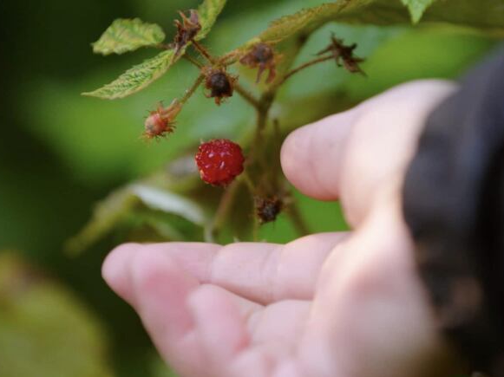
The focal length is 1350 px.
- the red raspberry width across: 0.015 meters
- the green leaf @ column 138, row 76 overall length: 0.034 meters
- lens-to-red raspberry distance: 0.454 meters
